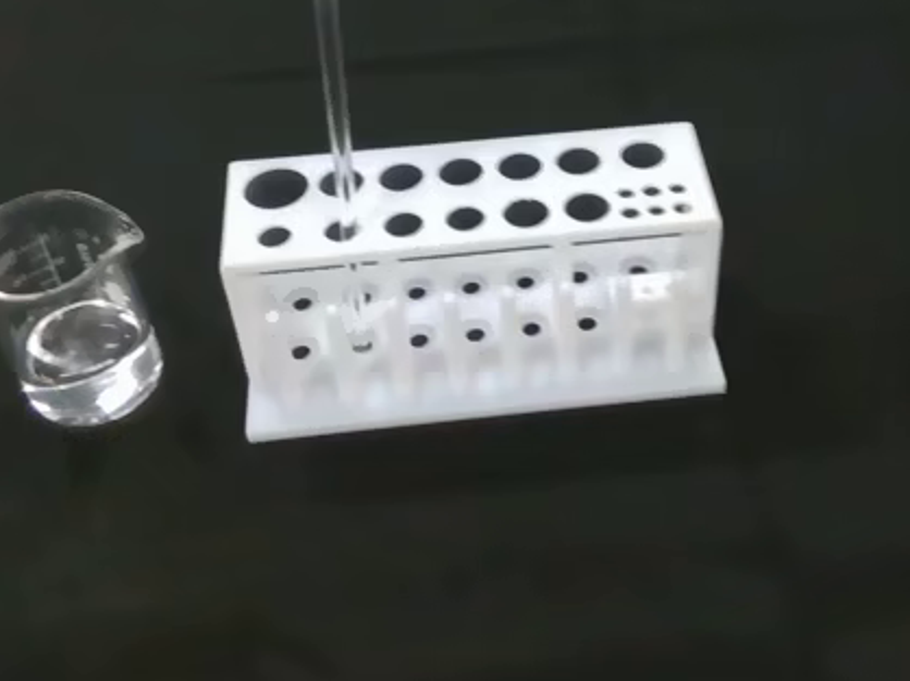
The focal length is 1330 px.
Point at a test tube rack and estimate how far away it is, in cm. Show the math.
Pixel: (473, 275)
Edge pixels: (230, 304), (719, 252)
Apparent span = sqrt((719 - 230)^2 + (304 - 252)^2) = 492 px
Actual span ≈ 22.7 cm
Depth = focal length * actual span / apparent span = 1330 * 22.7 / 492 = 61.4 cm
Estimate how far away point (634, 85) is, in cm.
82.0
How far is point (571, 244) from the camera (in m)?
0.610
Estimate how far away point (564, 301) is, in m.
0.616
